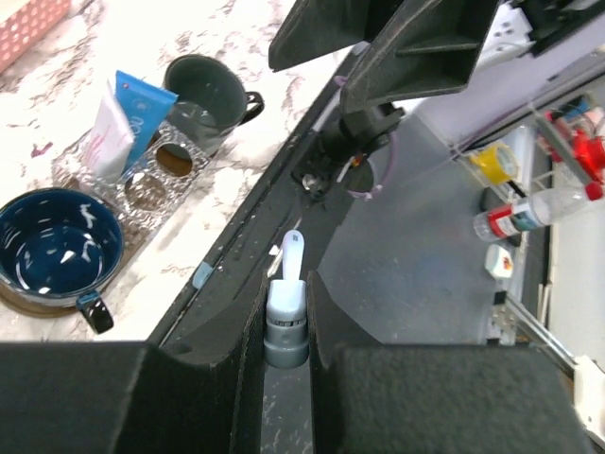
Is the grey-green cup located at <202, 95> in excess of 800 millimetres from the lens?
no
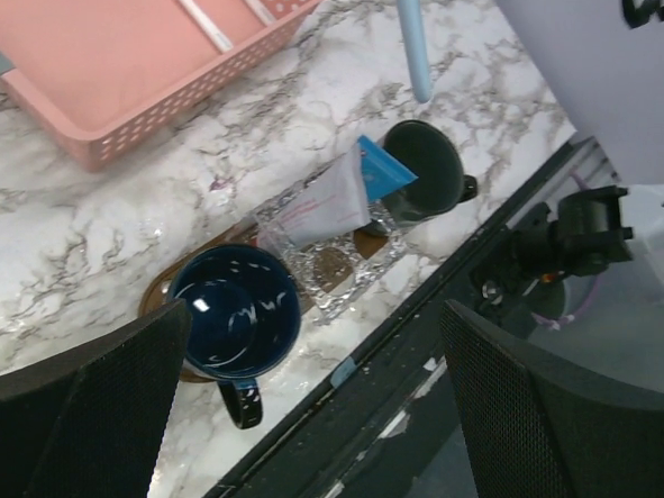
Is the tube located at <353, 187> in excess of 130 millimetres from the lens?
yes
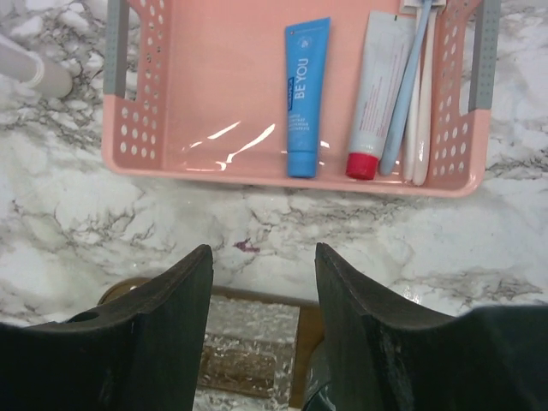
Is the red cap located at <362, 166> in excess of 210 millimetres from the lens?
yes
